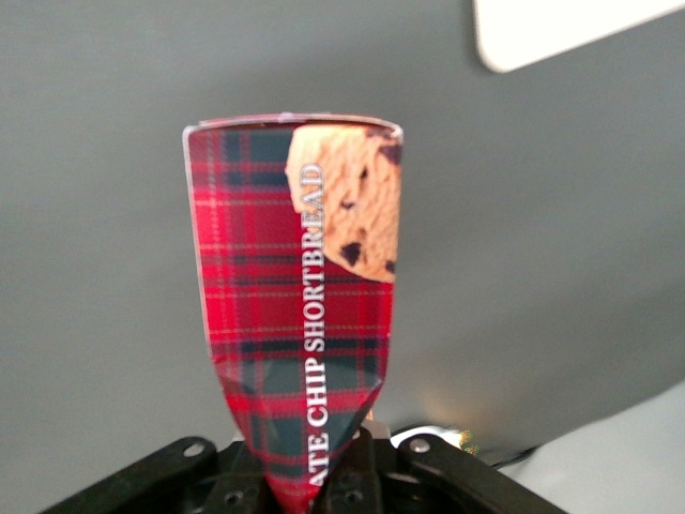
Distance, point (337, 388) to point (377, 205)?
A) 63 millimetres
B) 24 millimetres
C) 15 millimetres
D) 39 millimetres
D)
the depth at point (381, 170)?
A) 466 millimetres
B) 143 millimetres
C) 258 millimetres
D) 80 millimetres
D)
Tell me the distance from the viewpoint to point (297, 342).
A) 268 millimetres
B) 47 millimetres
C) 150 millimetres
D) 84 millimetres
D)
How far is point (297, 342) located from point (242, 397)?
17 millimetres.
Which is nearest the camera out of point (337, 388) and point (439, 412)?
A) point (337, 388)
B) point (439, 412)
A)
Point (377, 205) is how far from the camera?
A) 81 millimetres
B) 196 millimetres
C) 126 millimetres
A)
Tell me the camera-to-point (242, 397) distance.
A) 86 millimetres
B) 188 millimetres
A)
